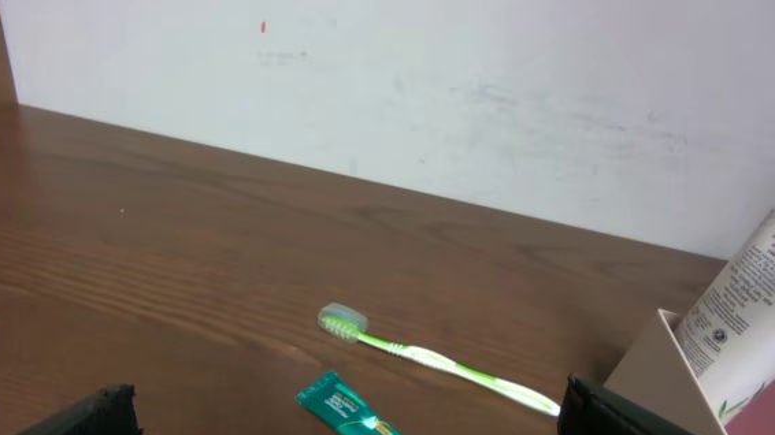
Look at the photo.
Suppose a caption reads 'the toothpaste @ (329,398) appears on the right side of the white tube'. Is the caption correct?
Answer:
no
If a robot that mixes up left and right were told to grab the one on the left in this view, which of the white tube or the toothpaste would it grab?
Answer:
the white tube
